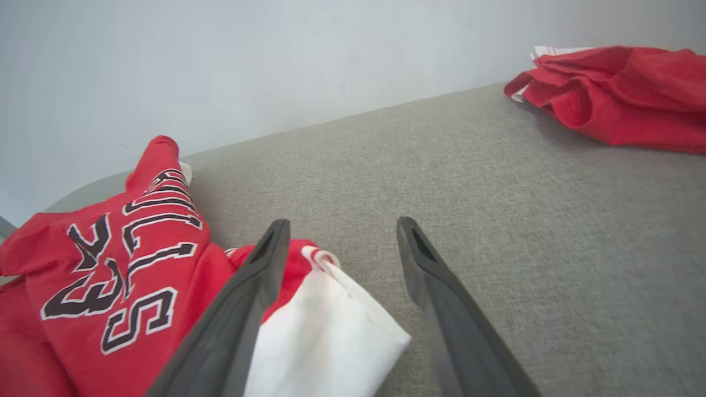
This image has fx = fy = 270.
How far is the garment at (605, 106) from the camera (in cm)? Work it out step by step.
Physical size ≈ 6.2 cm
Opposite edges: (604, 142), (609, 47)
Size in the image = sqrt((609 - 604)^2 + (142 - 47)^2) = 95 px
Depth = focal length * physical size / size in the image = 270 * 6.2 / 95 = 17.6 cm
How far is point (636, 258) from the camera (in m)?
0.13
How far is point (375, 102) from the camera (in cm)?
50.4
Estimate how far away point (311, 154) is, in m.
0.29
